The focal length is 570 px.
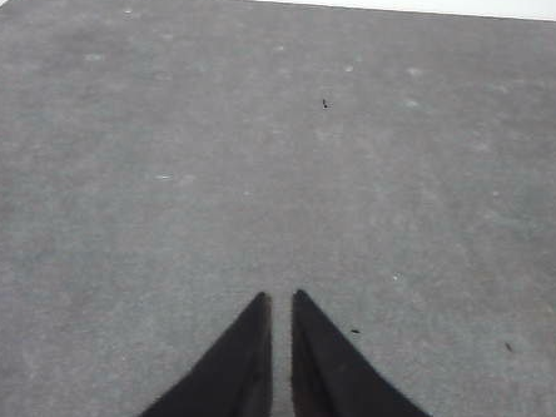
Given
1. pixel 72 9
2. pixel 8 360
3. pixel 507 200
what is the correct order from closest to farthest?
1. pixel 8 360
2. pixel 507 200
3. pixel 72 9

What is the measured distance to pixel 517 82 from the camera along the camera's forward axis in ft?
1.753

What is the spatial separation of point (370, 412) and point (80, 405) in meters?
0.189

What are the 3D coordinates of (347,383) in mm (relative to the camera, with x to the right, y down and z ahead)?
(10, 26, 85)

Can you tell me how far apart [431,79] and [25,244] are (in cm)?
38.0

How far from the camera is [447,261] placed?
1.058ft

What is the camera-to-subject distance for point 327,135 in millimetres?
427

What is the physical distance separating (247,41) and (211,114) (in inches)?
6.49

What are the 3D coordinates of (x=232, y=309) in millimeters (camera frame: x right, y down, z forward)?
(-22, 49, 281)

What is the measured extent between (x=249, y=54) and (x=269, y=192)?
23.2cm

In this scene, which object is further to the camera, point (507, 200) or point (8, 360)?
point (507, 200)

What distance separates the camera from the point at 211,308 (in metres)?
0.281

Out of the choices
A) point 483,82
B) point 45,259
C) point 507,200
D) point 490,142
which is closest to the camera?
point 45,259

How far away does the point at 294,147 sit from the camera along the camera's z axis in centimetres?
41.0

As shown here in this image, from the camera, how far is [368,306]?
29.0 cm

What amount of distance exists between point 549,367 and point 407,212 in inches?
4.79

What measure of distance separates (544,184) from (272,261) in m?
0.209

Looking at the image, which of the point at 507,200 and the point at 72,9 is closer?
the point at 507,200

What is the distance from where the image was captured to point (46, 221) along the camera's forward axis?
0.324m

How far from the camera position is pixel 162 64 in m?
0.511

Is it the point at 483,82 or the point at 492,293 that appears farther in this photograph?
the point at 483,82

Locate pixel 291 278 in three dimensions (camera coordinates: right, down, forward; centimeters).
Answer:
(0.7, 3.7, 30.1)

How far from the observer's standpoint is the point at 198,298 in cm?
28.6
